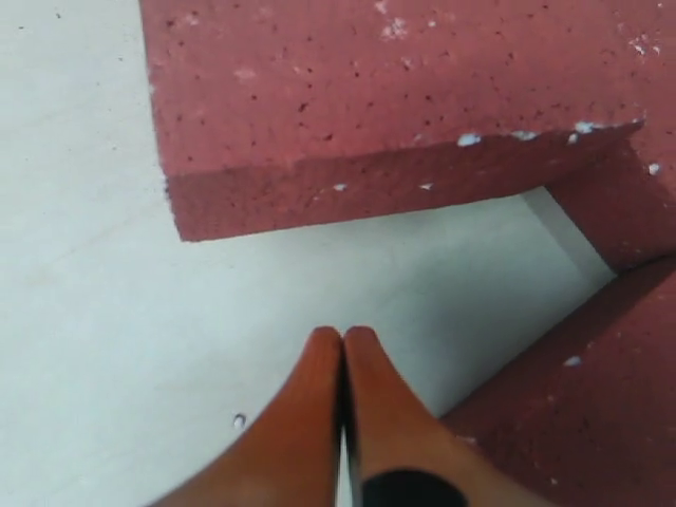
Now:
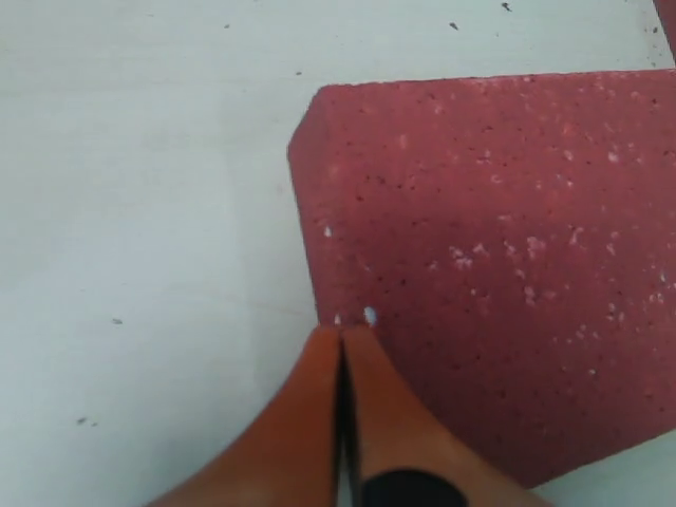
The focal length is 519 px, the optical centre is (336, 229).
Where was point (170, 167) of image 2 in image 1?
out of view
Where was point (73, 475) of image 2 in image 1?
out of view
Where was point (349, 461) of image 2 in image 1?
on the gripper
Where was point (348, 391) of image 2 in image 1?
on the gripper
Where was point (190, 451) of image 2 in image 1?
out of view
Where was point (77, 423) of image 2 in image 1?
out of view
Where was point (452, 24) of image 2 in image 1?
out of view
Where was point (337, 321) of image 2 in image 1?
moved
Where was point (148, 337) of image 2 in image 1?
out of view
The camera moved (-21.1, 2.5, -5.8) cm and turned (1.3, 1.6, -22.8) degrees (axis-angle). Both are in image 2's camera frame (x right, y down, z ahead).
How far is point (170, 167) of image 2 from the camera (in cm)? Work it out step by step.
Match in image 1: out of view, so can't triangulate
Estimated depth: about 17.8 cm
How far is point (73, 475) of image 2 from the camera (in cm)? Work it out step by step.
Match in image 1: out of view, so can't triangulate
Estimated depth: about 14.6 cm
